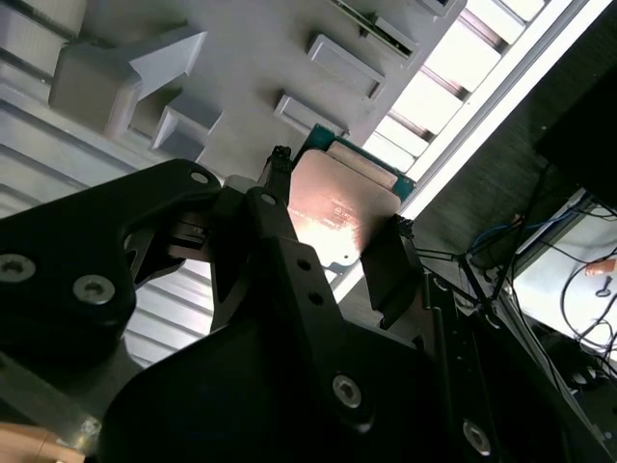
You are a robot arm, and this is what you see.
Input: From pixel (x=536, y=98), how far is pixel (x=122, y=276)? Use centimeters. Tell me briefly.
Output: About 131.3 cm, straight-line.
Input: Give the depth of pixel (x=352, y=121) relative to the camera. Use centimeters. Tell me briefly.
Output: I'd say 29.6 cm.
Input: Using depth, how far is pixel (x=352, y=121) from pixel (x=419, y=324)? Use centimeters. Tell me briefly.
Output: They're about 22.3 cm apart.
Input: Please tell me the depth of pixel (x=419, y=324) as seen from the camera. Use centimeters. Tell me briefly.
Output: Pixel (x=419, y=324) sits about 10.1 cm away.
Input: What's the length of the vector from pixel (x=416, y=174) to pixel (x=483, y=259)? Use centimeters. Tell me briefly.
Output: Approximately 121.1 cm.
Input: Tell me if pixel (x=483, y=259) is farther away than pixel (x=122, y=276). Yes or no?
Output: Yes
Input: Pick the farther one: pixel (x=536, y=98) or pixel (x=66, y=163). Tell me briefly.
Output: My answer is pixel (x=536, y=98).
Input: camera to pixel (x=416, y=174) distance pls
Use centimeters. Tell me briefly.
Output: The depth is 32.8 cm.
